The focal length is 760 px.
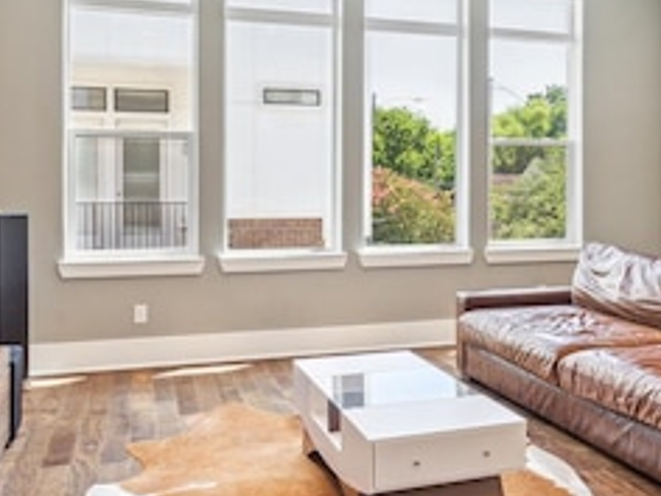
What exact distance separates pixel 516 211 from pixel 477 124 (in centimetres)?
78

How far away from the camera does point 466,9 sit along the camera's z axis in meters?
5.62

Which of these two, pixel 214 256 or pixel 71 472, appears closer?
pixel 71 472

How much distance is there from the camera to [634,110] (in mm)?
6110

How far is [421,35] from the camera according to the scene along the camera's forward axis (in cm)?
558

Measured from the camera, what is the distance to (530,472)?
319 cm

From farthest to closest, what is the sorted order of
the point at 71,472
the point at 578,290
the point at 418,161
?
the point at 418,161
the point at 578,290
the point at 71,472

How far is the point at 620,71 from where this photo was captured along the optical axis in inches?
238

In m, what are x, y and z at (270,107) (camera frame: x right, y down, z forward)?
(-0.41, -0.99, 5.30)

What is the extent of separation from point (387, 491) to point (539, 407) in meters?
1.41

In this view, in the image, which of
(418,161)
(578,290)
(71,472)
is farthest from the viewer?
(418,161)

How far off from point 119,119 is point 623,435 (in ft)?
11.8

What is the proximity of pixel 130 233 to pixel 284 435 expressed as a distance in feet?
6.71

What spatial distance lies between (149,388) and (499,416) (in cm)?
251

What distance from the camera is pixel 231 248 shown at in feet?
17.4

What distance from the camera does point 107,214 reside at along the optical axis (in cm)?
508

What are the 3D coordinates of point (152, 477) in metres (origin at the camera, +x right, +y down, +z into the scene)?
(-0.72, 0.93, 3.28)

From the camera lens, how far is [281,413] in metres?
4.08

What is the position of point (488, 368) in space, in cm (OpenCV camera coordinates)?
(89, 66, 424)

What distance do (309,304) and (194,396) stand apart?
49.2 inches

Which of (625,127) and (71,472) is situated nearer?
(71,472)

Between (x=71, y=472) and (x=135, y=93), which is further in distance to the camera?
(x=135, y=93)

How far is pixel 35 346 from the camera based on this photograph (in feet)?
16.4
